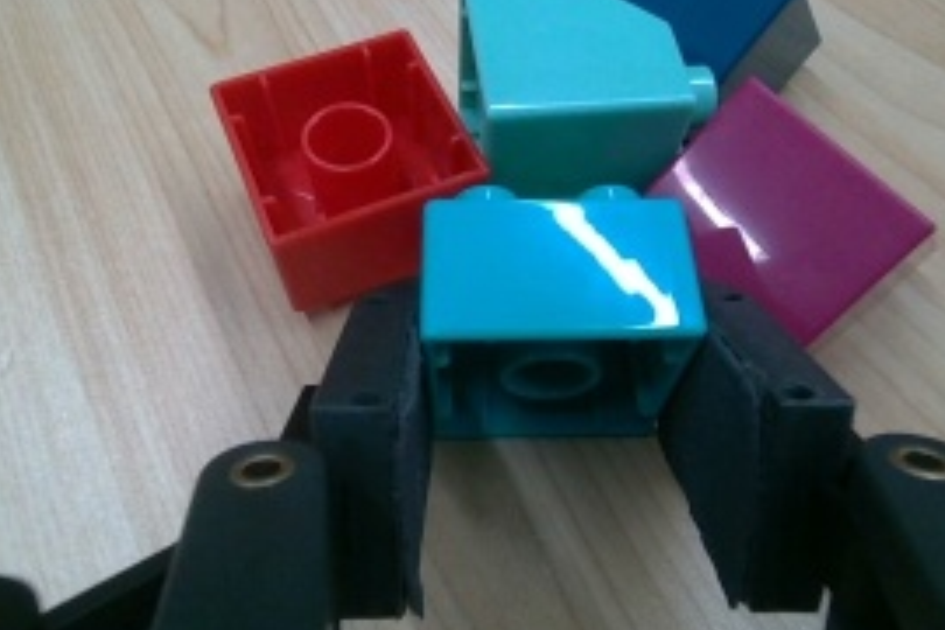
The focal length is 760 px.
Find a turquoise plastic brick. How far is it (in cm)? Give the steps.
Pixel: (561, 302)
Edge pixels: (421, 311), (701, 311)
Apparent span = 701 − 421 = 280 px
Physical span ≈ 2.7 cm
Depth = focal length × physical span ÷ apparent span = 760 × 2.7 ÷ 280 = 7.3 cm
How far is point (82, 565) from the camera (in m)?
0.098
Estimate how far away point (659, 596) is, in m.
0.099
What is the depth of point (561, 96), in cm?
10.1
